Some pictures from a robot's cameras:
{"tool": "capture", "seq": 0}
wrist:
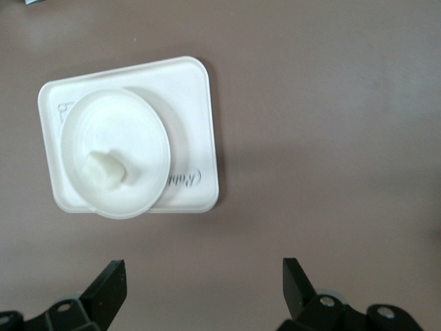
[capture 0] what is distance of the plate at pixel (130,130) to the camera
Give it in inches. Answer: approx. 16.6 inches
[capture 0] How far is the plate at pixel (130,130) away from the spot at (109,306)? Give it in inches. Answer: approx. 13.1 inches
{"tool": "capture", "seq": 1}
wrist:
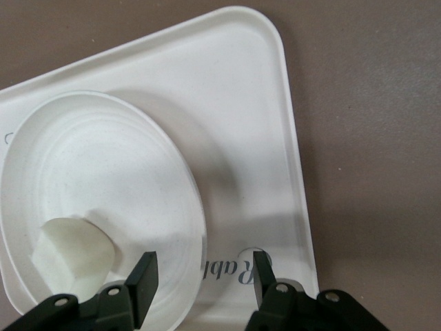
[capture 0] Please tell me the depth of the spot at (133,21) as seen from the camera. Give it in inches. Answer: approx. 15.5 inches
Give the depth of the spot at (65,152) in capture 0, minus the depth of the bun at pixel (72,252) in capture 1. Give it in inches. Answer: 10.4 inches
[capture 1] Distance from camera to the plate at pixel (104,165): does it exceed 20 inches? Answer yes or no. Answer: no
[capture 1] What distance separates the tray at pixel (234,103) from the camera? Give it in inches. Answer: approx. 7.2 inches
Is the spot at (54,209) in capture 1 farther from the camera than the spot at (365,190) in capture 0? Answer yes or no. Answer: no
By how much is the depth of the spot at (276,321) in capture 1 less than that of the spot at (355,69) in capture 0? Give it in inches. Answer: 9.3 inches
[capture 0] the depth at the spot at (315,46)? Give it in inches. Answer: approx. 13.0 inches
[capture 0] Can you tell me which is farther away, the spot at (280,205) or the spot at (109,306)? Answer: the spot at (280,205)
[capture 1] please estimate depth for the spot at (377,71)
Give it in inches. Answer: approx. 6.0 inches
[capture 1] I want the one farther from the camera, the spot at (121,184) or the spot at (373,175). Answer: the spot at (121,184)
